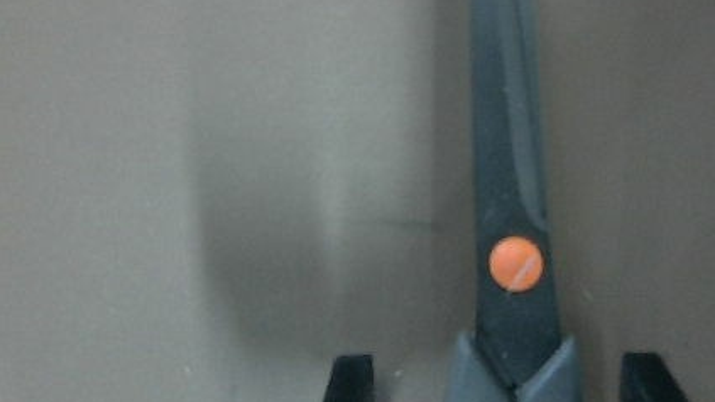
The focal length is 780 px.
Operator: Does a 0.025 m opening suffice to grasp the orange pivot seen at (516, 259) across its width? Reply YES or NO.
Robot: YES
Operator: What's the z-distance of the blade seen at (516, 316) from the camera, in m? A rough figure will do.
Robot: 0.15 m
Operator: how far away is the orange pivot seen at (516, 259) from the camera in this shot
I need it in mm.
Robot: 149 mm
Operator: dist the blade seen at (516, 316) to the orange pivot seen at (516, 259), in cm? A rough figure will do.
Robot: 1 cm
